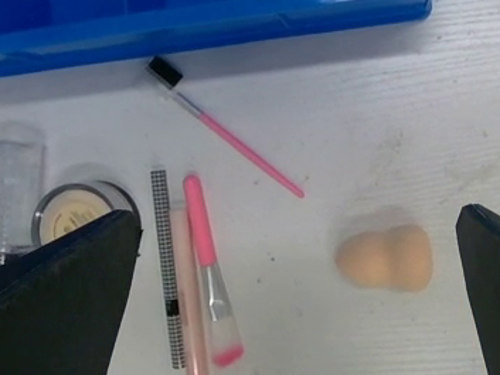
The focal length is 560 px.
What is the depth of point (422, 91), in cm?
34.5
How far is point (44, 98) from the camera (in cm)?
37.7
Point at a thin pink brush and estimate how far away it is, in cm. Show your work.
Position in the image: (225, 347)
Endpoints: (184, 185), (230, 363)
Size in the image = √((230 − 184)² + (363 − 185)²) = 184 px
Actual size ≈ 11.8 cm
Depth = focal length × actual size / size in the image = 560 × 11.8 / 184 = 35.9 cm
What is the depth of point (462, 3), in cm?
34.1
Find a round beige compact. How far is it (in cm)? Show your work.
Position in the image: (68, 205)
Endpoints: (32, 220), (128, 195)
Size in the image = √((128 − 32)² + (220 − 195)²) = 99 px
Actual size ≈ 6.4 cm
Depth = focal length × actual size / size in the image = 560 × 6.4 / 99 = 36.2 cm
